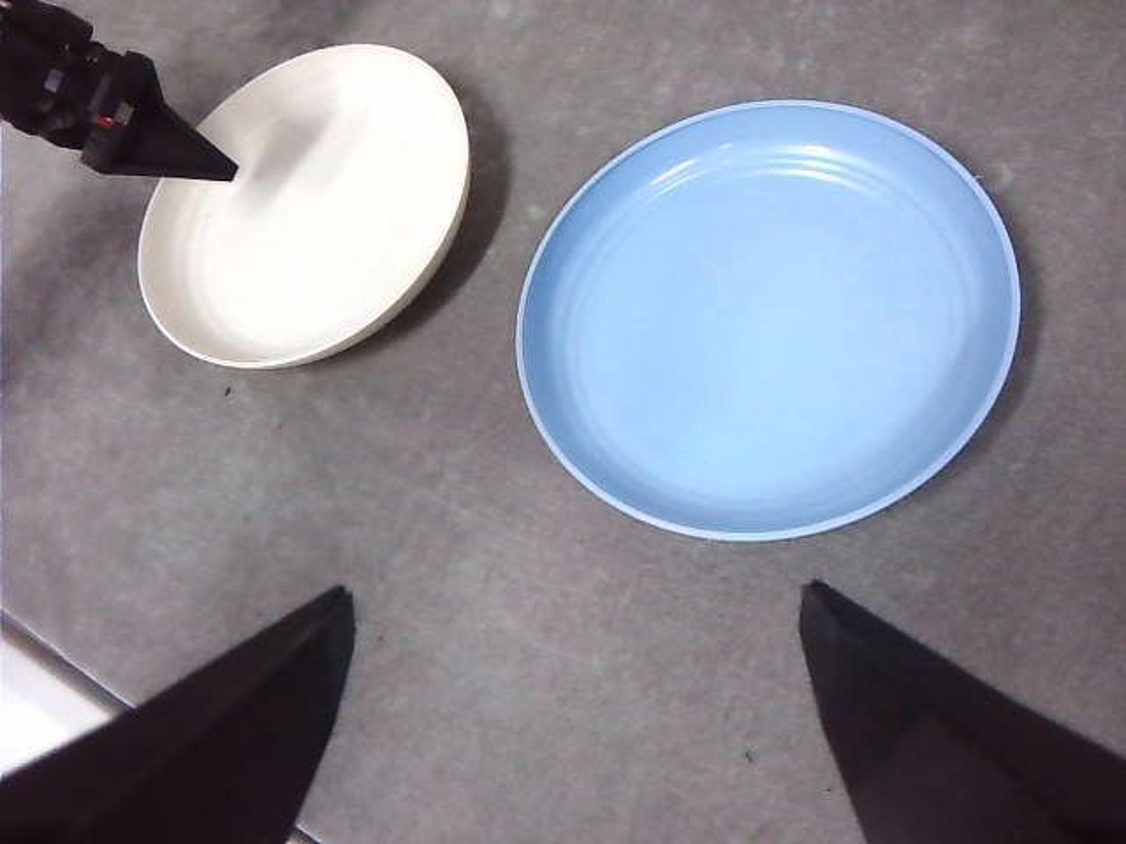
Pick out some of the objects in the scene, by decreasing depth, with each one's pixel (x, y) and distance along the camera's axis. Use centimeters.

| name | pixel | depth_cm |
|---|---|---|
| white oval plate | [347, 196] | 44.0 |
| blue oval plate | [759, 320] | 34.4 |

